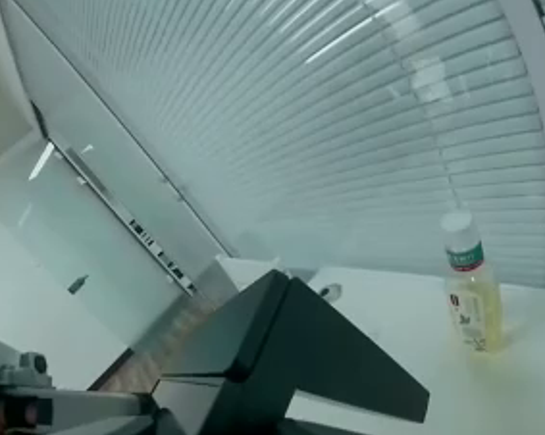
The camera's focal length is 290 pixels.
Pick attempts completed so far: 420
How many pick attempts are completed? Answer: 420 pick attempts
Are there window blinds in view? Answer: Yes, there are.
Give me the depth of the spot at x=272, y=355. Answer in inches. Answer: Close to 3.5 inches.
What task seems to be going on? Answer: It's unclear, but the robot may be about to handle an item on the white surface.
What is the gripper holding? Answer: Nothing that can be seen.
